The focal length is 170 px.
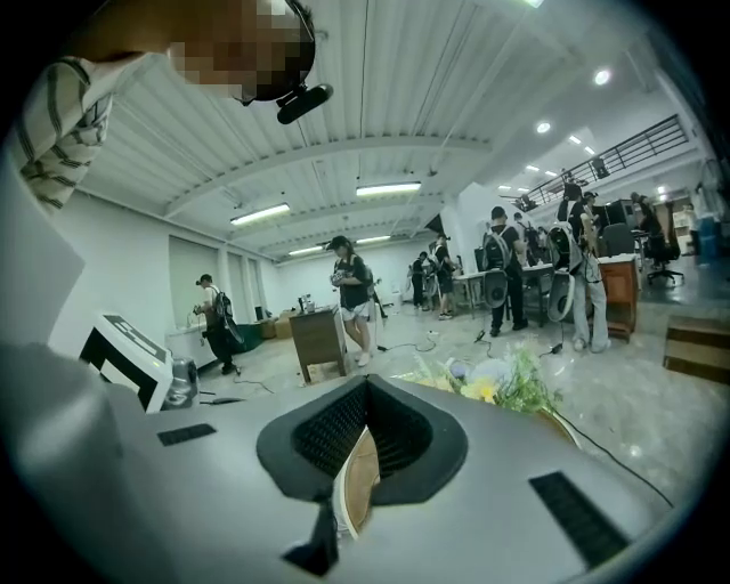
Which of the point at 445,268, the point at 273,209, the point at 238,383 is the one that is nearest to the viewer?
the point at 238,383

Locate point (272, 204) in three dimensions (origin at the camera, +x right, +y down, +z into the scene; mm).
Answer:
(-1835, -1654, 2906)

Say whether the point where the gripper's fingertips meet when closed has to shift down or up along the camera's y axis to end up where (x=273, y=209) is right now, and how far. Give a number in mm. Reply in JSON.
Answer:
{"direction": "up", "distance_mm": 1424}

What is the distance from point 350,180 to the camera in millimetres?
2785

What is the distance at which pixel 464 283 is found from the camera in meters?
3.030

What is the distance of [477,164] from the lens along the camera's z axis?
2358 millimetres

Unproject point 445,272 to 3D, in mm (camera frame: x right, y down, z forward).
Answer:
(1482, -330, 3049)

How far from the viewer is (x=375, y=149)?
6.200ft

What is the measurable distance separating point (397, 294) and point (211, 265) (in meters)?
4.697

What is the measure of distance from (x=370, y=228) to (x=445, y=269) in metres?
2.379

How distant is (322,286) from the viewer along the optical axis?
4517 millimetres

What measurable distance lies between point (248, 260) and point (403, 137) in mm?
4734

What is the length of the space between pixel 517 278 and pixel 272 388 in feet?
10.569

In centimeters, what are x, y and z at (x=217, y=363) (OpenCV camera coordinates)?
(-268.2, 132.8, 237.8)

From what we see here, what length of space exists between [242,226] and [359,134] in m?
3.271

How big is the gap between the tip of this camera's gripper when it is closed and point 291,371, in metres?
2.383

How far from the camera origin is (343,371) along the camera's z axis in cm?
168.3

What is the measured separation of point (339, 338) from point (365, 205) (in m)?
3.109

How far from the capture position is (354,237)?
4489mm

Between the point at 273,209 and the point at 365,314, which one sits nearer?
the point at 365,314

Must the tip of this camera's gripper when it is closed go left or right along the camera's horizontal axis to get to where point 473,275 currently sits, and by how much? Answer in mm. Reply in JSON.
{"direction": "right", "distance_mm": 1929}

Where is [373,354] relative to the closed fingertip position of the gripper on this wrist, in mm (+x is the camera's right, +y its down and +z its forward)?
(102, 799, 2077)

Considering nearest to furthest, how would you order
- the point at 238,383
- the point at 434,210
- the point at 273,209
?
1. the point at 238,383
2. the point at 273,209
3. the point at 434,210

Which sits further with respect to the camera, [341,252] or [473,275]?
[473,275]

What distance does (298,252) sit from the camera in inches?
174.03

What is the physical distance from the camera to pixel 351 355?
2.267m
